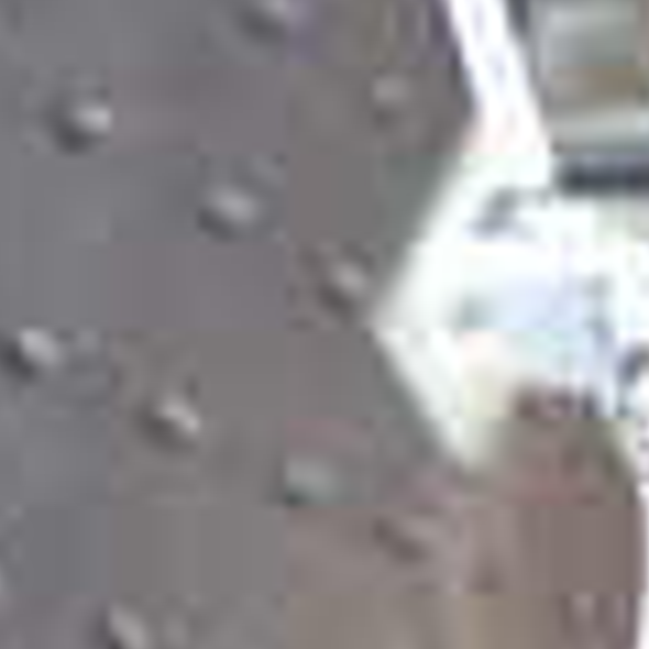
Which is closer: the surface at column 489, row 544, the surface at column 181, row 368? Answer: surface at column 181, row 368
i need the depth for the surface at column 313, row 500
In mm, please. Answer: 181
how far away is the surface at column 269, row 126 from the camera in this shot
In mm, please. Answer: 173
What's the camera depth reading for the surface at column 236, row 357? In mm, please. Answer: 171
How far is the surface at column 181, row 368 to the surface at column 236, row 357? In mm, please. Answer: 10
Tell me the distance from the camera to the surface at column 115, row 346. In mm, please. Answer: 158
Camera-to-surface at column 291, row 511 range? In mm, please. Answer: 178
